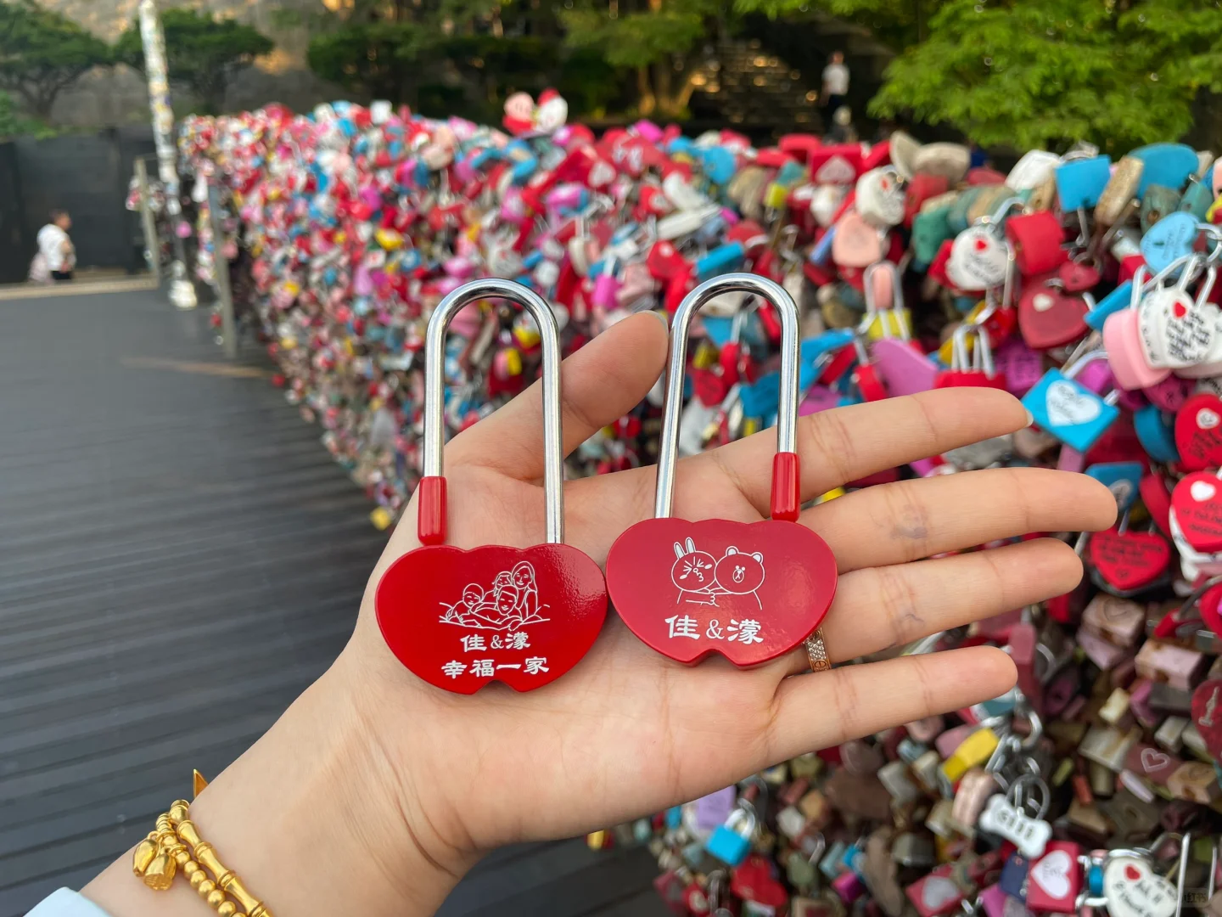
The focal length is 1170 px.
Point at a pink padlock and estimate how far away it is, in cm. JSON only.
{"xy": [1128, 352], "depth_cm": 54.3}
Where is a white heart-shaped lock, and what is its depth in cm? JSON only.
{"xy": [1176, 329], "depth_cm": 52.6}
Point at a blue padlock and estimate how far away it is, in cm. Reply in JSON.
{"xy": [1072, 405], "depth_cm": 57.8}
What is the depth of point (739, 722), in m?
0.577
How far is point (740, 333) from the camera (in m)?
0.766
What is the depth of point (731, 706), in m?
0.579
